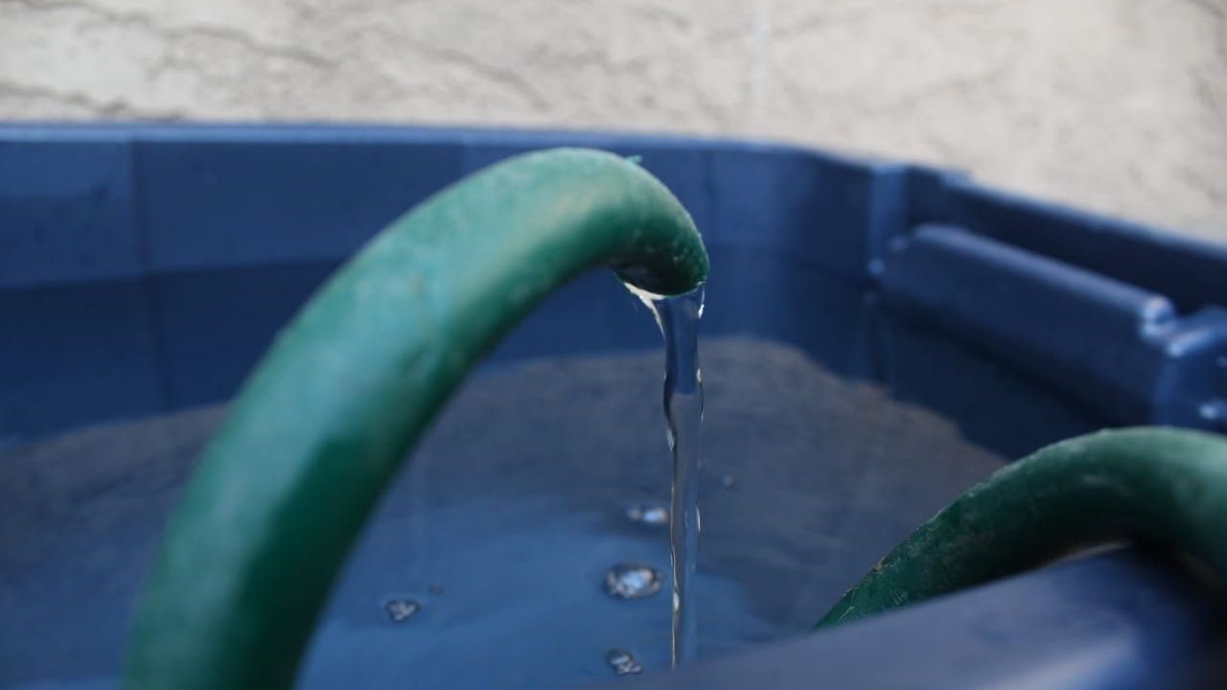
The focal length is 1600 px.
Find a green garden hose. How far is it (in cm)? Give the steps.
Position in the image: (376, 401)
Opposite edges: (126, 680), (606, 155)
Size in the image = √((606 - 126)² + (680 - 155)²) = 711 px
Actual size ≈ 10.5 cm
Distance from the camera = focal length · actual size / size in the image = 1600 · 10.5 / 711 = 23.6 cm
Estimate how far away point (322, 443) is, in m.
0.230
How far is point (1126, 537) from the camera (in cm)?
26.8
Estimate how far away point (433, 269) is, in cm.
24.7
